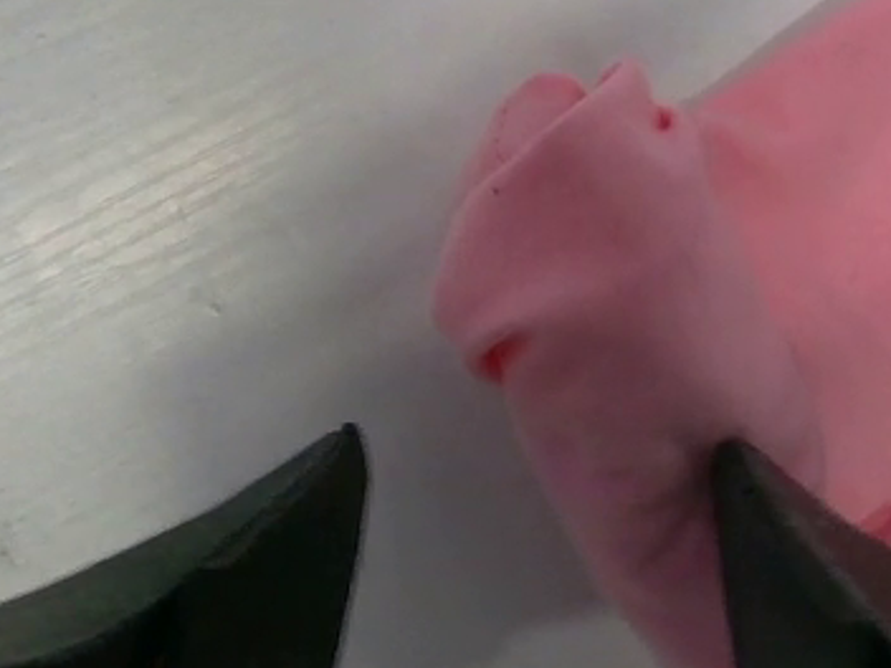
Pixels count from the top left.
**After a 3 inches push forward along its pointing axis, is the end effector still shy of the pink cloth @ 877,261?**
Nope.

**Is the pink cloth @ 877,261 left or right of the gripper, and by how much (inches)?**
right 2.4

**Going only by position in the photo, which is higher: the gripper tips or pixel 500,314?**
Pixel 500,314.

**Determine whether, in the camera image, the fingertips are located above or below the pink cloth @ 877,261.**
Below.

